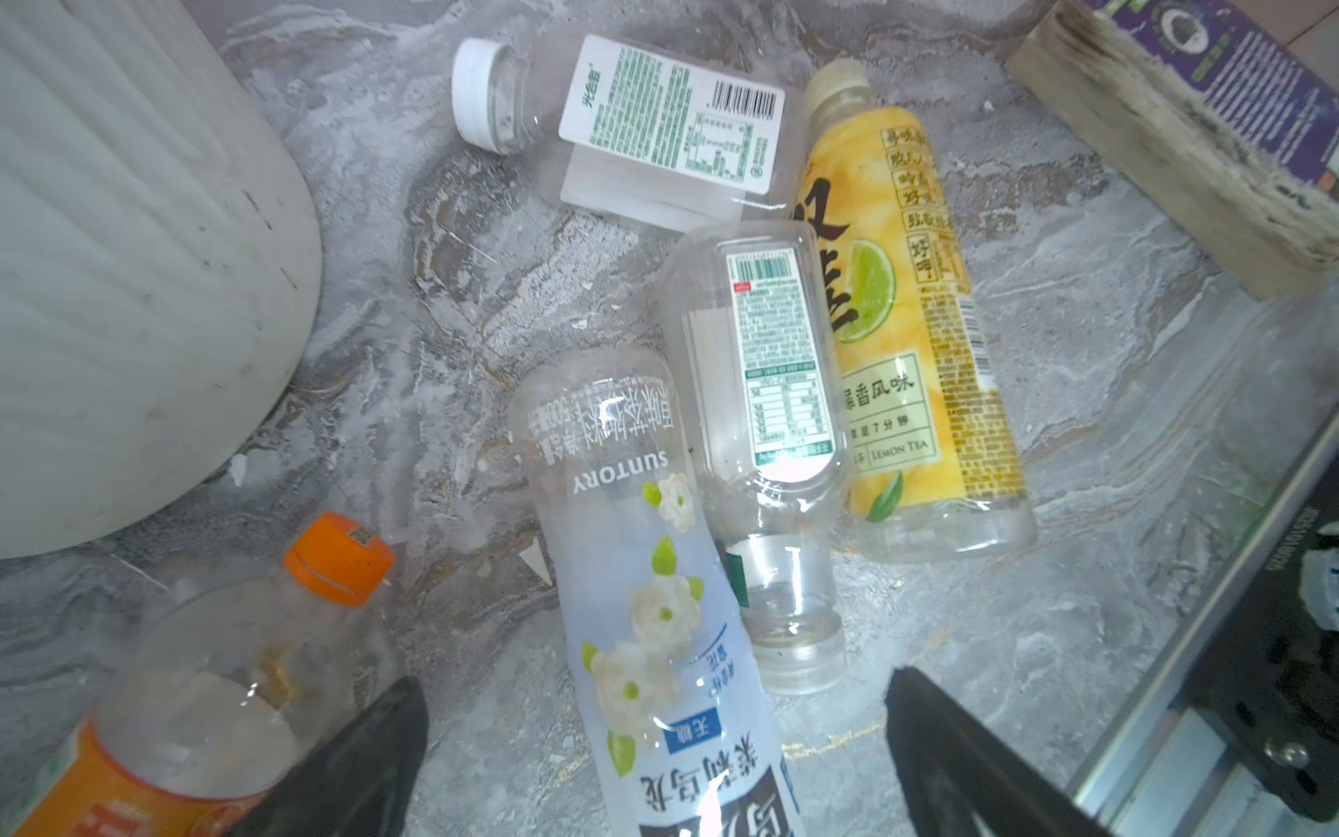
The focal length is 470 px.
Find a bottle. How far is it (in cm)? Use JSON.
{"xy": [750, 350], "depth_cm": 16.2}
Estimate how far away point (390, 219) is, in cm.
22.8
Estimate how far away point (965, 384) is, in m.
0.170
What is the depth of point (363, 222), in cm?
22.6
